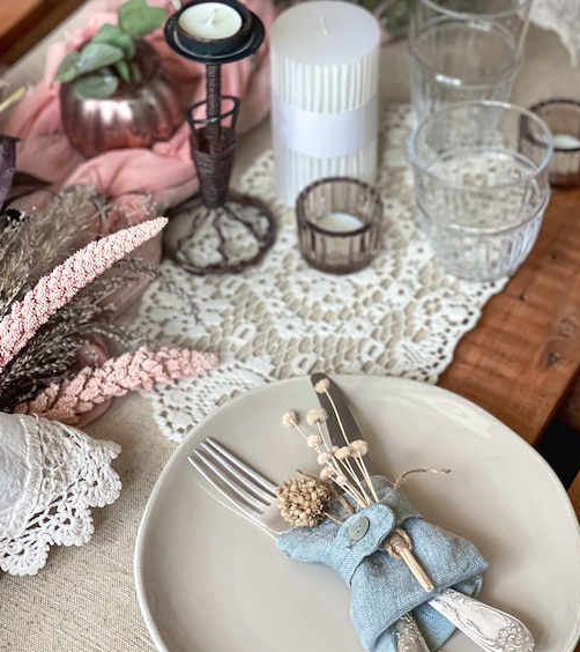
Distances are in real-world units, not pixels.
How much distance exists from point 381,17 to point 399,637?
2.25ft

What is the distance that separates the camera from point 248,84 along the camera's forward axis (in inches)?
39.6

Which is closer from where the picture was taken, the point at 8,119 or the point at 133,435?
the point at 133,435

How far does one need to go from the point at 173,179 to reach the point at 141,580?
1.31 feet

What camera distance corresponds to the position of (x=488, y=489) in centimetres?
72

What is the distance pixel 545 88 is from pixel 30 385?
624mm

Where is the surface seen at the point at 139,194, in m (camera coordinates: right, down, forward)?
(-0.14, -0.12, 0.89)

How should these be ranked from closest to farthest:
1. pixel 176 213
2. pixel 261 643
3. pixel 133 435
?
pixel 261 643 → pixel 133 435 → pixel 176 213

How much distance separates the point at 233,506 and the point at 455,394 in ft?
0.62

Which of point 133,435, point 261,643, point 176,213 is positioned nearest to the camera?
point 261,643

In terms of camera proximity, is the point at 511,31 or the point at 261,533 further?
the point at 511,31

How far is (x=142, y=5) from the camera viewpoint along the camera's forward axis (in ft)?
2.95

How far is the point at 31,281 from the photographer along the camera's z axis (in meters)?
0.76

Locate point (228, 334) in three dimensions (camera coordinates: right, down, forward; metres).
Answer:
(-0.05, 0.01, 0.84)

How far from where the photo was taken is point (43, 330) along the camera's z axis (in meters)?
0.77

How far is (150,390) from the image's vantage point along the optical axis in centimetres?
80

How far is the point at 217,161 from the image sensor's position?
2.72 feet

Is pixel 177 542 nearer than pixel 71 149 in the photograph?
Yes

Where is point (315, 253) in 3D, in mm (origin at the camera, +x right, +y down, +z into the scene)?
(23, -65, 888)

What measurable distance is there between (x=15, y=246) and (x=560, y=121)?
555 mm

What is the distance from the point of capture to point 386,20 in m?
1.07

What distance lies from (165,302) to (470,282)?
0.89 feet

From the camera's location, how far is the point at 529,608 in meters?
0.65
